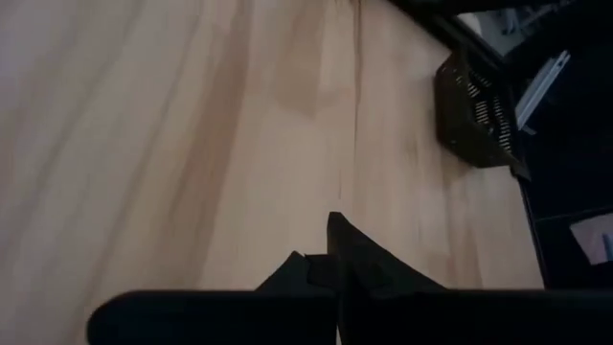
Taking depth into account, point 167,228 and point 191,16 are 0.169 metres apart.
Taking depth into account, point 385,150 and point 272,113 are 0.130 metres apart.
Taking depth into account, point 88,127 and point 338,203 are 0.180 metres apart.
From where the picture was taken, point 338,203 is about 0.260 metres away.
Point 404,107 sits 0.370 metres from the camera.
